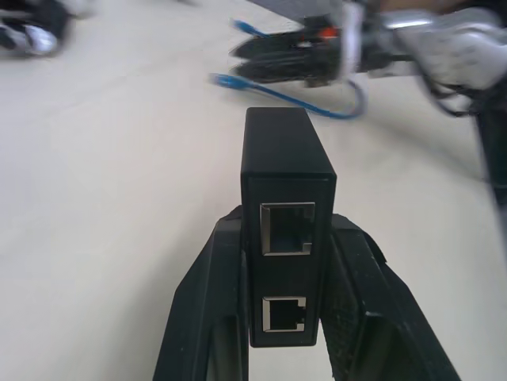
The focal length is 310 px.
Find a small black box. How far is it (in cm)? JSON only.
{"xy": [286, 231], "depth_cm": 7.1}
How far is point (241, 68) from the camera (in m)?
0.325
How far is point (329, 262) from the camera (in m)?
0.075
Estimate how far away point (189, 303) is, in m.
0.061
